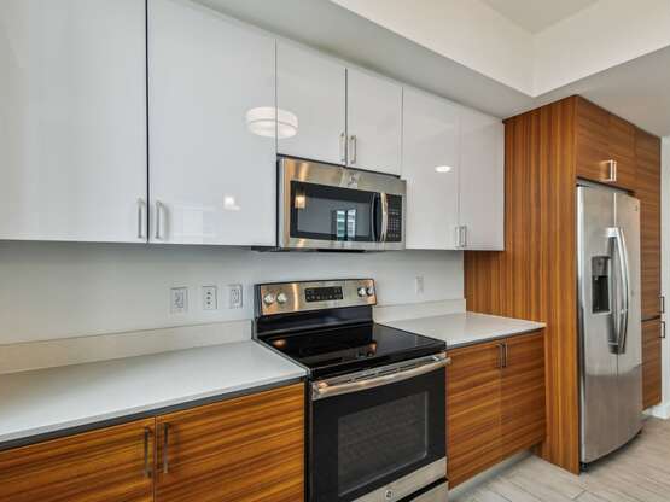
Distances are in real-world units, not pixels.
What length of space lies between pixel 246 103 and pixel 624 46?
1849 millimetres

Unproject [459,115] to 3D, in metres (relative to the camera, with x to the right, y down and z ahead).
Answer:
(0.78, -0.85, 2.21)

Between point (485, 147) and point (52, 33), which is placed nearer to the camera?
point (52, 33)

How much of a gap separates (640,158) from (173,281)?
131 inches

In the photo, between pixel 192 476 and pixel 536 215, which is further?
pixel 536 215

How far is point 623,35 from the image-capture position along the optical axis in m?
1.73

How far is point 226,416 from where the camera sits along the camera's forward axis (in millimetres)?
1181

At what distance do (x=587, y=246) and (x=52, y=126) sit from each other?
2.58 meters

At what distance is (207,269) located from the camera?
1.73 meters

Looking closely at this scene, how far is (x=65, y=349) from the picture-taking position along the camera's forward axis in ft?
4.67

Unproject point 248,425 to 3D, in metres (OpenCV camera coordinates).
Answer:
(-0.29, 0.59, 1.22)

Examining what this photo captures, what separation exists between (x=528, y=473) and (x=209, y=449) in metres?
1.96

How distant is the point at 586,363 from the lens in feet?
6.83

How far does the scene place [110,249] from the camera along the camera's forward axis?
1524mm

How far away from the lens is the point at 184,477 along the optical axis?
112cm

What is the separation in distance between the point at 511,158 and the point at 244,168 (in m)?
1.87

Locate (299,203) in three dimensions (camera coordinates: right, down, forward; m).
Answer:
(-0.15, -0.21, 1.59)

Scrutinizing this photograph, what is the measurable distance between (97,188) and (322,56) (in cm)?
111

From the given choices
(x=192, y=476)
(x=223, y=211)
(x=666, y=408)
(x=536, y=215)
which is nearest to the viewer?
(x=192, y=476)

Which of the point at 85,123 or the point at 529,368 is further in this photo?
the point at 529,368

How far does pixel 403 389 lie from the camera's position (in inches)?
61.2

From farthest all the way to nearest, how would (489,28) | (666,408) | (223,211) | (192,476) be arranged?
(666,408) → (489,28) → (223,211) → (192,476)

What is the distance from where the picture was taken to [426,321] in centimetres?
233
